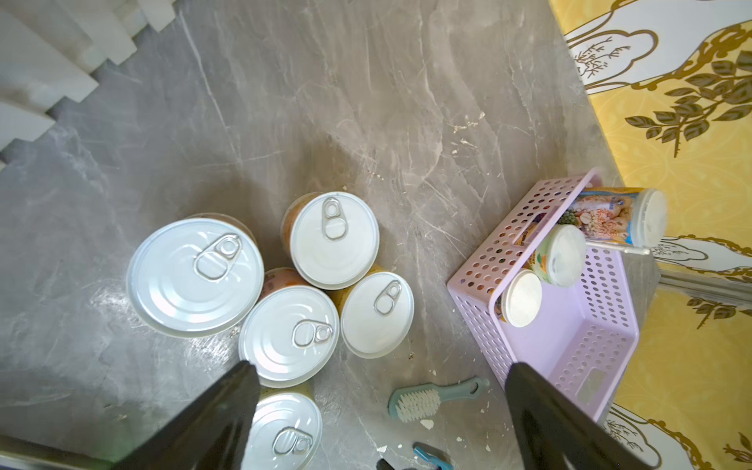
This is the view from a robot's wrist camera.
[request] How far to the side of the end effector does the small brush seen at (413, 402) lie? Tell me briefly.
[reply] Just about 0.045 meters to the right.
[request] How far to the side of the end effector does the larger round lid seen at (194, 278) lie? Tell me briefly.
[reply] Just about 0.119 meters to the left.
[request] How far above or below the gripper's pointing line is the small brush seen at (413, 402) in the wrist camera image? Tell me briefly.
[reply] Should be 0.242 meters down.
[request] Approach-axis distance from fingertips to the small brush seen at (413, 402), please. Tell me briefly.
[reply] 0.138 meters.
